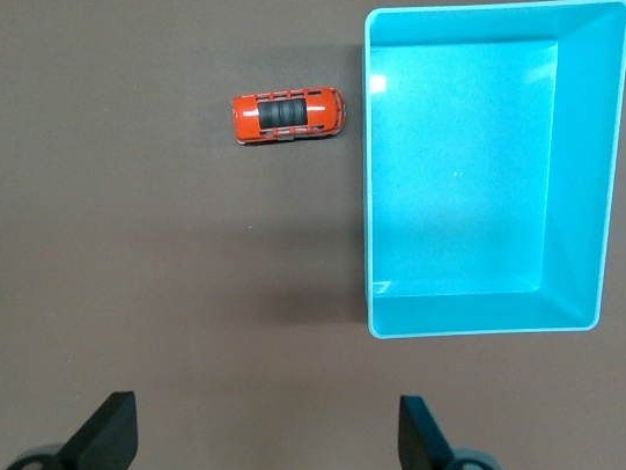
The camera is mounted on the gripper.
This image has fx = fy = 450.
For this image, determine the depth of the bus seen at (x=288, y=116). Round it. approximately 0.47m
How far does the camera sit from the box seen at (x=484, y=173)? Round it. approximately 0.53m
Report the depth value at the surface at (x=360, y=109). Round it. approximately 0.52m
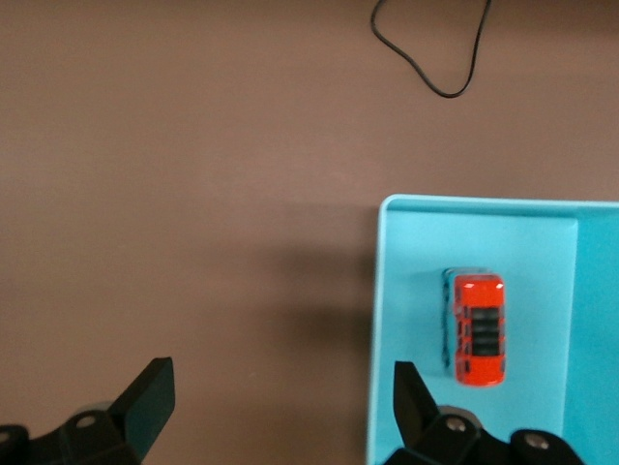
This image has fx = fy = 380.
For this image, determine the depth of the box seen at (x=377, y=320). Round it. approximately 0.35m
How far does the camera sit from the bus seen at (x=479, y=330)? Round it. approximately 0.37m
Report the depth value at the surface at (x=592, y=216). Round it. approximately 0.38m
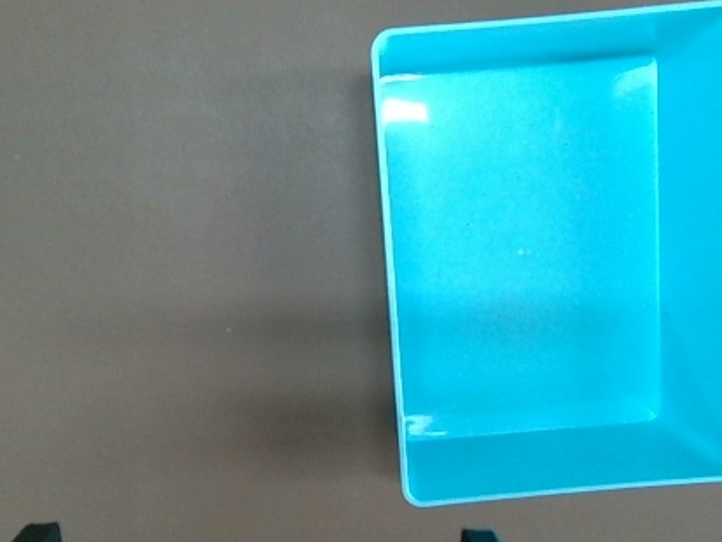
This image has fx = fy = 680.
For this image, determine the depth of the surface at (x=149, y=448). Round it. approximately 0.55m
How far does the camera sit from the blue box seen at (x=701, y=228)? Round it. approximately 0.51m
Report the depth value at the surface at (x=37, y=142). Round it. approximately 0.52m
